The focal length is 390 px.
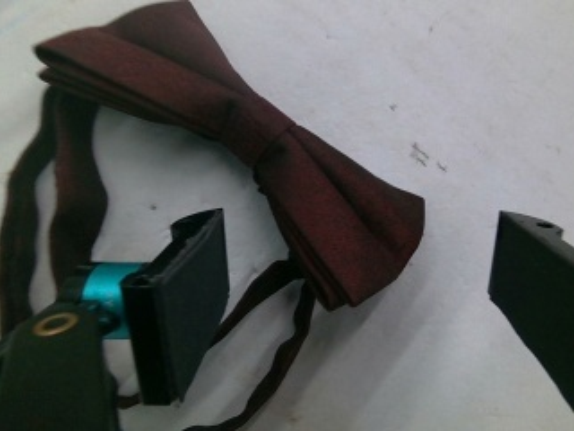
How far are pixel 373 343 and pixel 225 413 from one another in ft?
0.166

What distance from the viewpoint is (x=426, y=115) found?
14.7 centimetres

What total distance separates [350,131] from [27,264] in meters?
0.112

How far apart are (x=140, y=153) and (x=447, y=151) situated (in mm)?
110

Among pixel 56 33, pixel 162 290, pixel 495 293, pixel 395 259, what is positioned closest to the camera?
pixel 162 290

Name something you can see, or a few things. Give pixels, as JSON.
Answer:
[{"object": "dark red bow tie", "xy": [246, 135]}]

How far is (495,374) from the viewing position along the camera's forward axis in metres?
0.127

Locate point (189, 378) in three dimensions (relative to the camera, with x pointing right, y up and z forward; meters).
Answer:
(-0.019, -0.031, 0.076)

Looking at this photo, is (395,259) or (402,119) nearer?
(395,259)

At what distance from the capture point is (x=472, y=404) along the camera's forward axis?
0.406ft

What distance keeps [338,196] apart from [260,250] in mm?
34

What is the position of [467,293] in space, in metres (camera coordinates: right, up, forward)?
(0.064, -0.028, 0.132)

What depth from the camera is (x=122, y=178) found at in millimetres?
132

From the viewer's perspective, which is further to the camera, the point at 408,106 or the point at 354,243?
the point at 408,106

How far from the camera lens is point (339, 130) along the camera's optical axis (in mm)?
142

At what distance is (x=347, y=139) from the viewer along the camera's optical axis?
0.463ft

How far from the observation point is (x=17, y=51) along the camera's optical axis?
13.9 cm

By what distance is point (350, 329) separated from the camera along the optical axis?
0.415 ft
